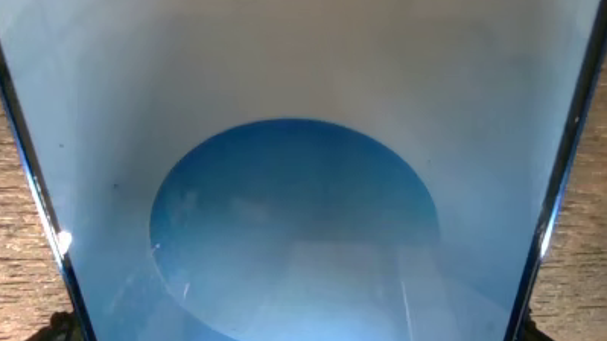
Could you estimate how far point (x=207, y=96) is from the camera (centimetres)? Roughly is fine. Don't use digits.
six centimetres
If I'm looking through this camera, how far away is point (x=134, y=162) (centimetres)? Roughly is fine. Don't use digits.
seven centimetres
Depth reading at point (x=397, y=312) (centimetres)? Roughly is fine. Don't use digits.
eight centimetres
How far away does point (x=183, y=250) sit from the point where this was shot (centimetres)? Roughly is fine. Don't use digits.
seven centimetres
